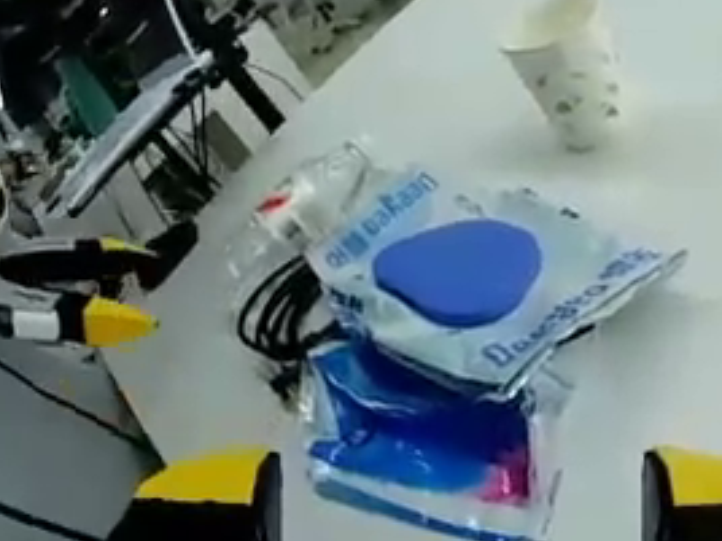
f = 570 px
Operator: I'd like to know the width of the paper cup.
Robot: 0.056 metres
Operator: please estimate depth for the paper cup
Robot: 0.302 metres
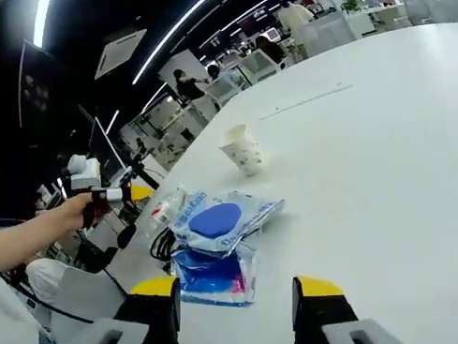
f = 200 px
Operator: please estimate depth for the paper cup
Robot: 0.329 metres
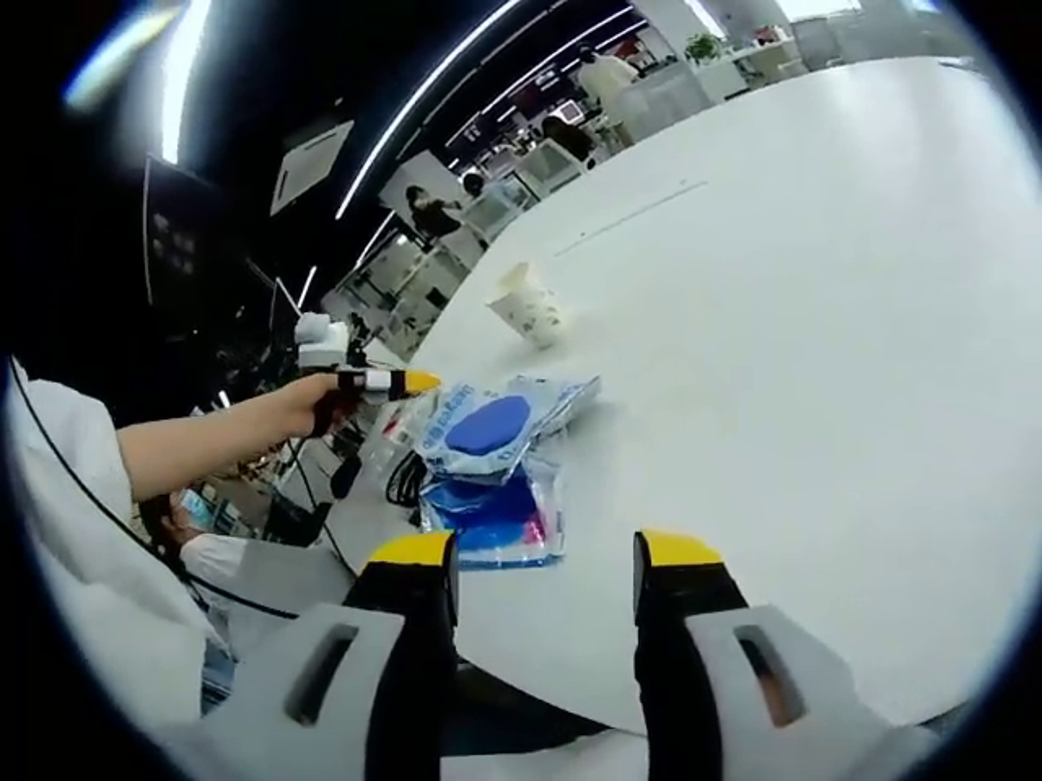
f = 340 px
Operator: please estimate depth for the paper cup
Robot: 0.344 metres
